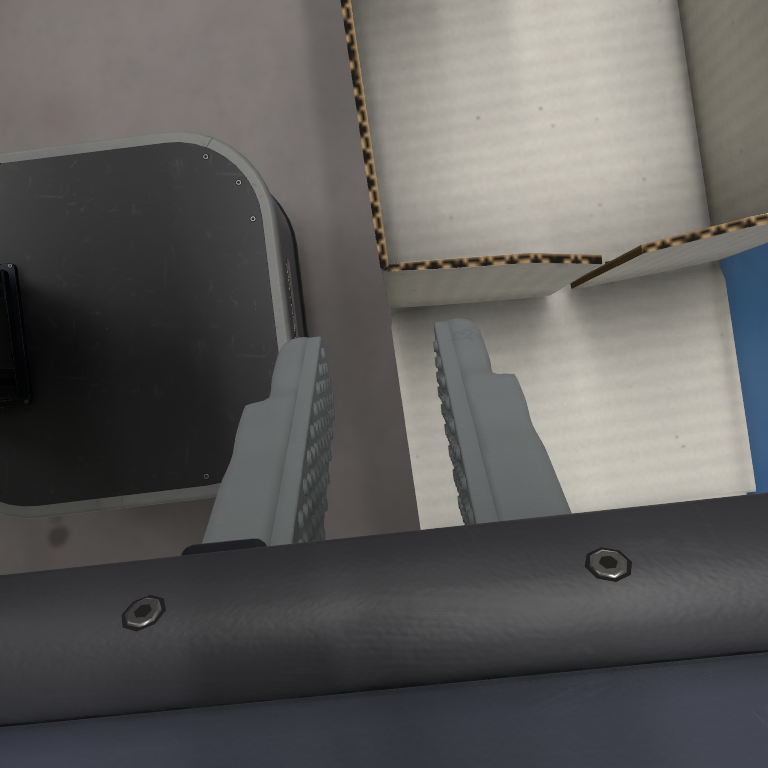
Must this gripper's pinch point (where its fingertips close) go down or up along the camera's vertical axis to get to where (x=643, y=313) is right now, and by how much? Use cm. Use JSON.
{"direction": "up", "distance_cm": 2.5}

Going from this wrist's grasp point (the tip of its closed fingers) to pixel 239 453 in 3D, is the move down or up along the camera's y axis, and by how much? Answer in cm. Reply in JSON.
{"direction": "down", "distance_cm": 1.8}

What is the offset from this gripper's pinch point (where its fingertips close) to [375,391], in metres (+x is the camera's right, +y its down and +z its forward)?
(-0.014, 0.018, 0.924)

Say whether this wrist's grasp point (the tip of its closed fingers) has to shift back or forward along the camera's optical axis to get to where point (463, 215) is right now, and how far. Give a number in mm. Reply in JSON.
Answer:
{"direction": "forward", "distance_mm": 121}

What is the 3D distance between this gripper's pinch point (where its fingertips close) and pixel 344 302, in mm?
936

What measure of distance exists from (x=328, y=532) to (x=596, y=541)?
1.049m

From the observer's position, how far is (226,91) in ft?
3.581

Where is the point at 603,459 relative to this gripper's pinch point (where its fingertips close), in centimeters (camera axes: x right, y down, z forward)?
(9.6, 3.8, 12.0)

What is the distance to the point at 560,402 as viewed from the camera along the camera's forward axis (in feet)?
0.931

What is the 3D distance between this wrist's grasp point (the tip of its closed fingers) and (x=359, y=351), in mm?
927

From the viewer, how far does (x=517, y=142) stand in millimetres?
284

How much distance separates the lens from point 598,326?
11.16 inches

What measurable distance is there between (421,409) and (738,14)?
19.3 cm

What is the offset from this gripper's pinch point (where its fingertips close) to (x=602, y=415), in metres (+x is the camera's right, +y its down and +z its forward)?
(0.095, 0.019, 0.120)

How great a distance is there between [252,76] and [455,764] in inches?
46.99

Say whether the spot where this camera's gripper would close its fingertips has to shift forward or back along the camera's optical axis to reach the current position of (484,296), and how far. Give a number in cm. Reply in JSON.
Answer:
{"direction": "forward", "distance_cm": 9.9}

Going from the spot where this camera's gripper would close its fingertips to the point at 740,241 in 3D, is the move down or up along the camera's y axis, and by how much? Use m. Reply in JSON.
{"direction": "up", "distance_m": 0.043}

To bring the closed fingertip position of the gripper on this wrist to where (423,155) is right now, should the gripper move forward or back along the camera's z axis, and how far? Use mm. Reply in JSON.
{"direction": "forward", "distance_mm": 121}

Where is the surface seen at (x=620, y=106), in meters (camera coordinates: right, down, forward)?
(0.103, -0.120, 0.284)

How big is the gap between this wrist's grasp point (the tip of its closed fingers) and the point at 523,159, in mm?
164
